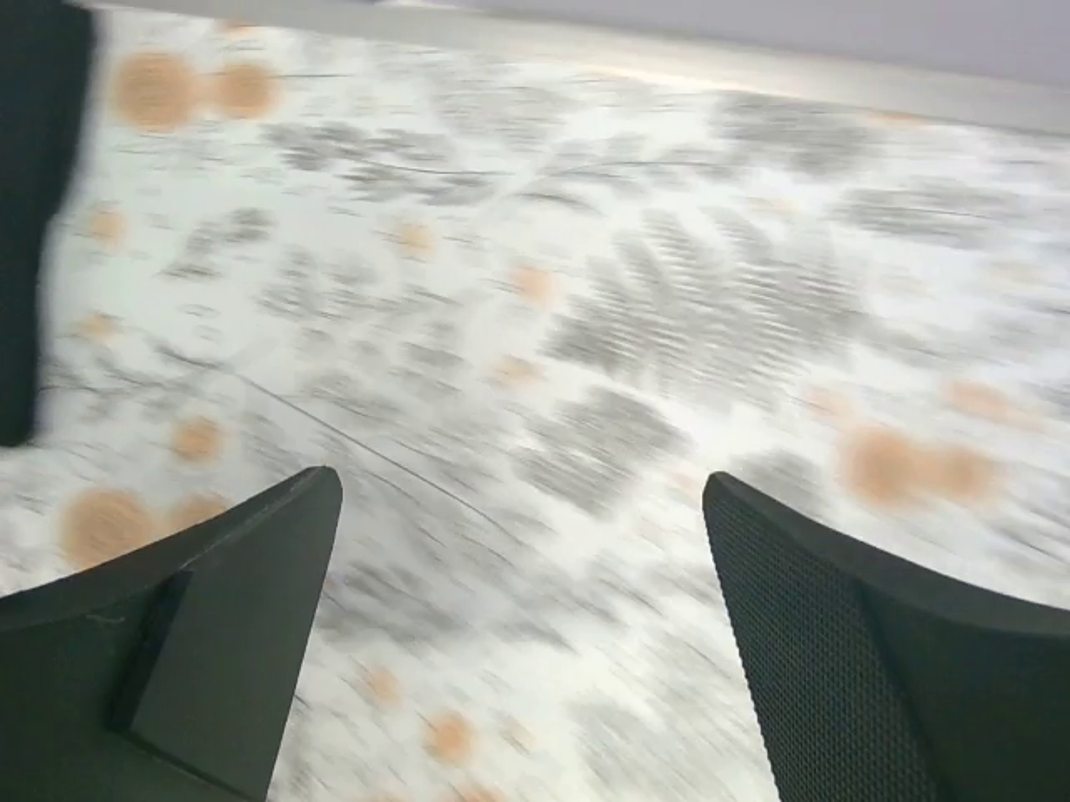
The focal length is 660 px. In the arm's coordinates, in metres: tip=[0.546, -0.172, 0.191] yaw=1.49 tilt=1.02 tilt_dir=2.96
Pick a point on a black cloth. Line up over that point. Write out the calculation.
Black cloth: pixel (45, 34)
Spot straight below the gripper: (464, 490)
Gap right in the picture ≈ -0.198 m
Gap up in the picture ≈ 0.207 m
Picture right, in the arm's axes = (cos(yaw), sin(yaw)) = (cos(1.49), sin(1.49)) = (0.081, 0.997)
Picture up, in the arm's axes = (-sin(yaw), cos(yaw)) = (-0.997, 0.081)
Move = gap right · picture right + gap up · picture up = -0.198 · (0.081, 0.997) + 0.207 · (-0.997, 0.081) = (-0.222, -0.181) m
Goal = tip + move = (0.546, -0.172) + (-0.222, -0.181) = (0.324, -0.353) m
Distance to move = √((-0.222)² + (-0.181)²) = 0.286 m
Lined up to begin with (within 0.02 m)? 0.286 ≥ 0.02, so no
